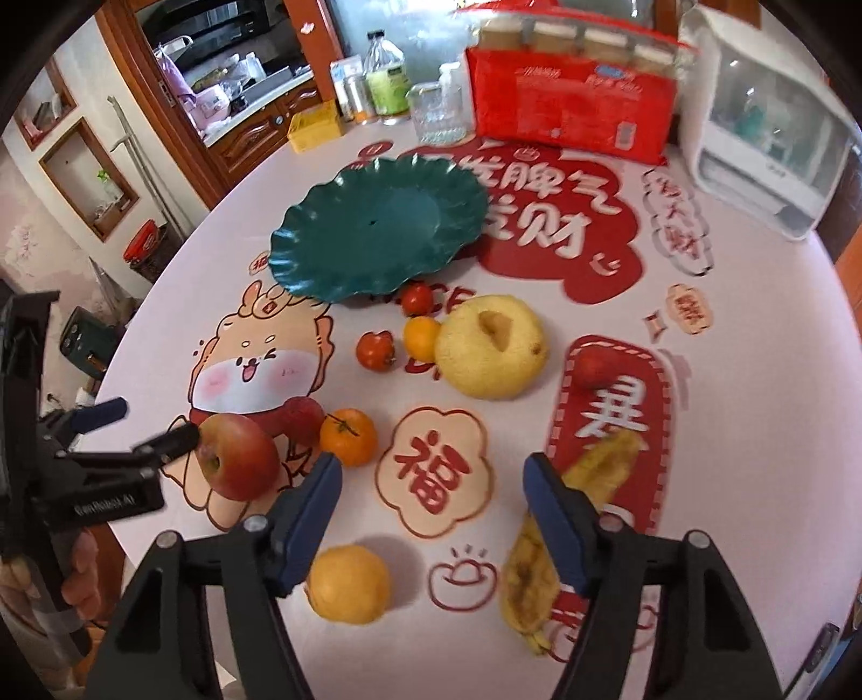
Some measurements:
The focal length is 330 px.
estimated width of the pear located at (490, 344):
6.9cm
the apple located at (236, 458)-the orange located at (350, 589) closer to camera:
the orange
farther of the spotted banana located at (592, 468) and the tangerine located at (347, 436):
the tangerine
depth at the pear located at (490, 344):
18.6cm
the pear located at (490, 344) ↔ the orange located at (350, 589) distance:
16.0cm
